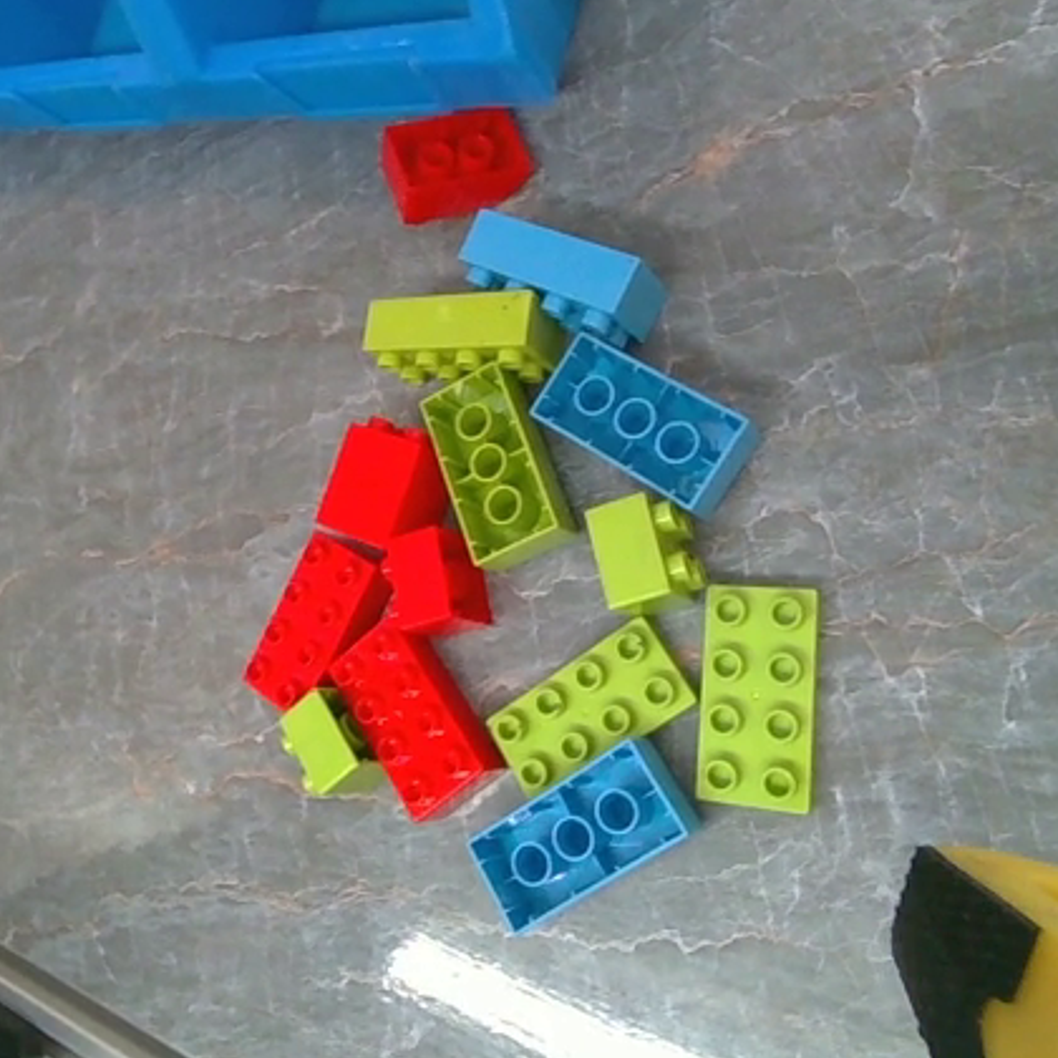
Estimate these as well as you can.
If something is placed just right of the lime brick near (x=759, y=673) in the picture, is it on the side of the lime brick near (x=759, y=673) that faces the red block near (x=452, y=164)? Return JSON. -> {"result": "no"}
If the gripper were lined up over the red block near (x=452, y=164) but meant to reach the blue brick near (x=618, y=812), which way should it shift in the image, right or left? Return JSON. -> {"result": "right"}
